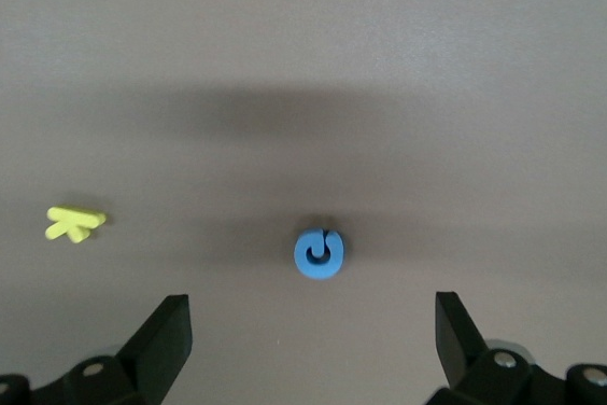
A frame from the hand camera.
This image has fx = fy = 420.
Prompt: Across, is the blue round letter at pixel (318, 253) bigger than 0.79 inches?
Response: Yes

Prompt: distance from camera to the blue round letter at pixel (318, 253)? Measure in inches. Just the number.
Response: 10.4

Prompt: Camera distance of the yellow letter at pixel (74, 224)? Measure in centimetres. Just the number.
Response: 26.6

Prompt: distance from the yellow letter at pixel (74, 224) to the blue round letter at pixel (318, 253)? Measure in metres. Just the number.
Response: 0.158

